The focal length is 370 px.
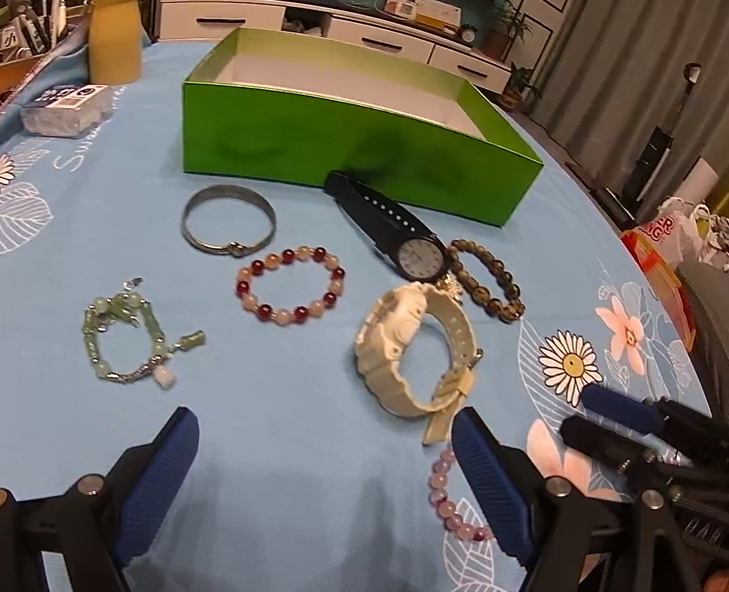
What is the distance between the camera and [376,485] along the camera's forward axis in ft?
0.493

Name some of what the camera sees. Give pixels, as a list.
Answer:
- pink bracelet (442, 501)

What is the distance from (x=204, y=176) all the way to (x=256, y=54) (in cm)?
20.8

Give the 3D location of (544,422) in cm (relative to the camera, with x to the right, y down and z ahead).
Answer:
(11.5, 7.7, 20.1)

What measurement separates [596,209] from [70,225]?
62.1cm

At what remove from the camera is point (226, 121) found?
0.214 m

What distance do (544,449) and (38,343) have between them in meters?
0.289

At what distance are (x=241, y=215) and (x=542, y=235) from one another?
28.7 cm

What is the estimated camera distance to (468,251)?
0.911 ft

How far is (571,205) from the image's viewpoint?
430 mm

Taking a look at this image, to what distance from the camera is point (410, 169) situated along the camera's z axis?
263 mm

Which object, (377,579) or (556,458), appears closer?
(377,579)

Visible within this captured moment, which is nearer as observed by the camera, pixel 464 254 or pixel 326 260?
pixel 326 260

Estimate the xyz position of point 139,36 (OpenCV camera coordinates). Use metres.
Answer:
(-0.254, -0.316, 0.294)

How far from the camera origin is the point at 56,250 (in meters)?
0.165

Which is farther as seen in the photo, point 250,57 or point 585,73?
point 585,73

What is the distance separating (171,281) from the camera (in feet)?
0.594

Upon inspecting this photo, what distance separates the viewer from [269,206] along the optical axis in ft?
0.761
